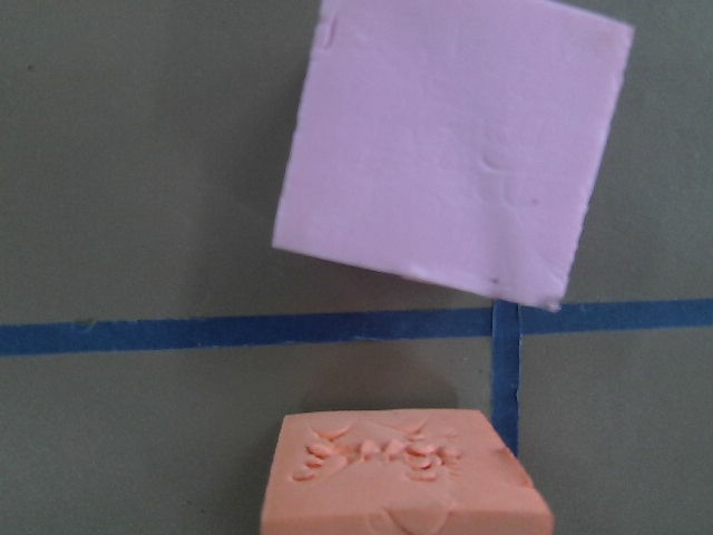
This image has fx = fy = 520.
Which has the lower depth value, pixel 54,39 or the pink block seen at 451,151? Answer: the pink block seen at 451,151
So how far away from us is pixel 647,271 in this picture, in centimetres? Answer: ~17.3 cm
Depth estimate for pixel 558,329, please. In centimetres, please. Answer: ~17.2 cm
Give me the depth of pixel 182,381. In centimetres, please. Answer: ~16.3 cm
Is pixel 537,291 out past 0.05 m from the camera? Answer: yes
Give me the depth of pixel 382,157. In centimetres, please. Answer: ~10.2 cm
